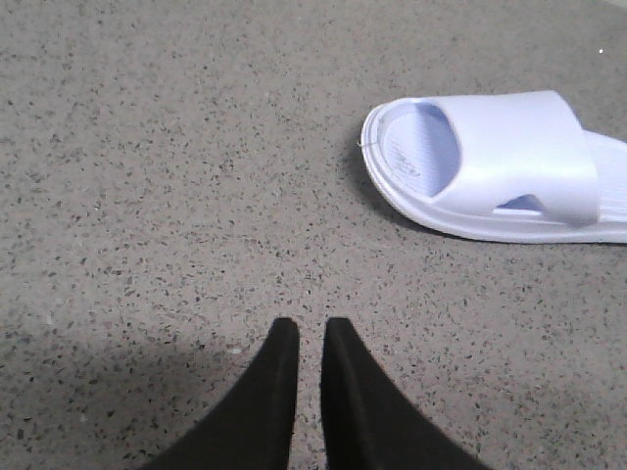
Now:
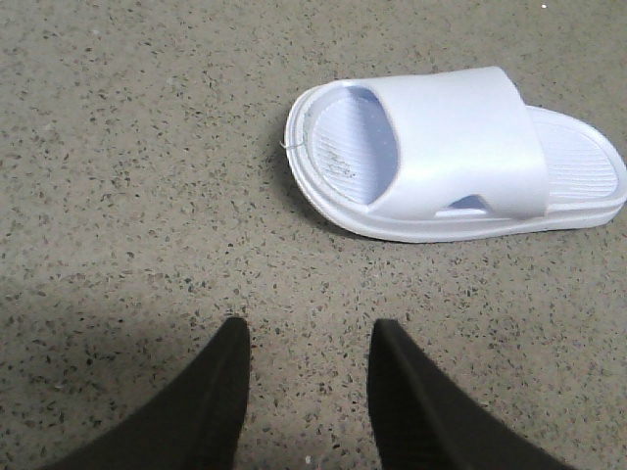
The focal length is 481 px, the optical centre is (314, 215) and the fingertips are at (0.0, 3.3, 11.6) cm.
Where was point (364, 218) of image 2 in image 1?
[428, 209]
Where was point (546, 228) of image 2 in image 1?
[600, 240]
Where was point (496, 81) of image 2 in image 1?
[552, 103]
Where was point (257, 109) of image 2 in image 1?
[336, 120]
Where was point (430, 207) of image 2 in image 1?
[488, 202]
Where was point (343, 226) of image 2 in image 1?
[408, 216]
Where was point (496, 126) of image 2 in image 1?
[551, 137]
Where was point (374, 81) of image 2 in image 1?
[440, 99]
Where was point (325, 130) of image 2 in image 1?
[395, 136]
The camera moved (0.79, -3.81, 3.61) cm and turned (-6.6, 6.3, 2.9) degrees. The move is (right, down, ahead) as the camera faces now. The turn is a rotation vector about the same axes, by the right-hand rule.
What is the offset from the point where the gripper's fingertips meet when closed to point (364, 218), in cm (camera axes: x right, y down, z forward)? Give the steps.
Same point in image 1: (428, 209)
Lens distortion: small
Without the rotation = (428, 209) rotated by (6.6, -6.3, -2.9) degrees = (372, 149)
Shift in y = 149 - 218 = -69 px
Pixels from centre = 149 - 215 = -66 px
Depth = (focal length * move down - pixels from centre * move ahead) / shift = (481 * (-3.81) - (-66) * 3.61) / (-69) = (-1832.61 - (-238.26)) / (-69) = -1594.35 / (-69) = 23.1 cm
Right of the camera = (x - centre x) * depth / focal length = (364 - 314) * 23.1 / 481 = 2.4 cm
Down from the camera = (y - centre y) * depth / focal length = (218 - 215) * 23.1 / 481 = 0.1 cm
Offset = (right, down, depth) - fingertips = (2.4, 0.1, 23.1) - (0.0, 3.3, 11.6) = (2.4, -3.2, 11.5) cm
Between the fingers? no
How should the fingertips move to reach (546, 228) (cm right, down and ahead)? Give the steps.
Same point in image 1: (600, 240)
Lens distortion: small
Without the rotation = (600, 240) rotated by (6.6, -6.3, -2.9) degrees = (533, 172)
Shift in y = 172 - 228 = -56 px
Pixels from centre = 172 - 215 = -43 px
Depth = (focal length * move down - pixels from centre * move ahead) / shift = (481 * (-3.81) - (-43) * 3.61) / (-56) = (-1832.61 - (-155.23)) / (-56) = -1677.38 / (-56) = 30.0 cm
Right of the camera ≈ 14.3 cm
Down from the camera ≈ 0.8 cm
Offset = (right, down, depth) - fingertips = (14.3, 0.8, 30.0) - (0.0, 3.3, 11.6) = (14.3, -2.5, 18.4) cm
Between the fingers? no
